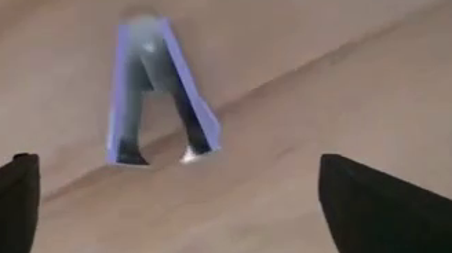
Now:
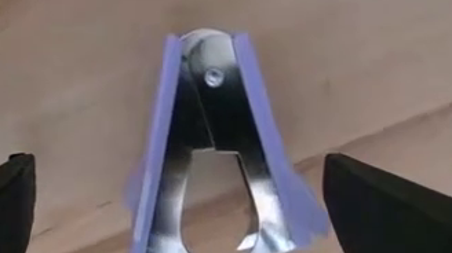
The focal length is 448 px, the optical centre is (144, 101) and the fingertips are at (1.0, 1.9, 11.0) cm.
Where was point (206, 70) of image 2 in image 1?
[144, 42]
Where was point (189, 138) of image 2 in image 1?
[139, 84]
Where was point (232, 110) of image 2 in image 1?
[163, 66]
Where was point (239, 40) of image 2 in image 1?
[162, 22]
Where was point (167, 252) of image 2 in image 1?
[131, 157]
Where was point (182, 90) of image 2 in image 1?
[131, 55]
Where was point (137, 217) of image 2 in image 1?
[108, 135]
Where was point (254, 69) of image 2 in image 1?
[172, 39]
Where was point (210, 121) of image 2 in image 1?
[150, 73]
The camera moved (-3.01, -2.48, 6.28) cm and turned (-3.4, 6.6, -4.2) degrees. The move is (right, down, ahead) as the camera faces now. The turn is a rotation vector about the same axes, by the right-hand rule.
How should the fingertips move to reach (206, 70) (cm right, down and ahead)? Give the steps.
Match in image 1: (144, 42)
Lens distortion: small
Corrected for the turn = (144, 42) rotated by (3.4, -6.6, 4.2) degrees = (97, 13)
Shift in x = 97 − 206 = -109 px
Pixels from centre = 97 − 144 = -47 px
Depth = (focal length × move right − pixels from centre × move ahead) ÷ shift = (448 × (-3.01) − (-47) × 6.28) ÷ (-109) = (-1348.48 − (-295.16)) ÷ (-109) = -1053.32 ÷ (-109) = 9.7 cm
Right of the camera = (x − centre x) × depth ÷ focal length = (206 − 144) × 9.7 ÷ 448 = 1.3 cm
Down from the camera = (y − centre y) × depth ÷ focal length = (70 − 101) × 9.7 ÷ 448 = -0.7 cm
Offset = (right, down, depth) − fingertips = (1.3, -0.7, 9.7) − (1.0, 1.9, 11.0) = (0.3, -2.6, -1.3) cm
Between the fingers? no
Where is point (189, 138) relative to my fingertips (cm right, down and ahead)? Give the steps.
Match in image 1: (139, 84)
Lens distortion: small
Corrected for the turn = (139, 84) rotated by (3.4, -6.6, 4.2) degrees = (89, 55)
Shift in x = 89 − 189 = -100 px
Pixels from centre = 89 − 144 = -55 px
Depth = (focal length × move right − pixels from centre × move ahead) ÷ shift = (448 × (-3.01) − (-55) × 6.28) ÷ (-100) = (-1348.48 − (-345.4)) ÷ (-100) = -1003.08 ÷ (-100) = 10.0 cm
Right of the camera = (x − centre x) × depth ÷ focal length = (189 − 144) × 10.0 ÷ 448 = 1.0 cm
Down from the camera = (y − centre y) × depth ÷ focal length = (138 − 101) × 10.0 ÷ 448 = 0.8 cm
Offset = (right, down, depth) − fingertips = (1.0, 0.8, 10.0) − (1.0, 1.9, 11.0) = (0.0, -1.1, -1.0) cm
Between the fingers? maybe
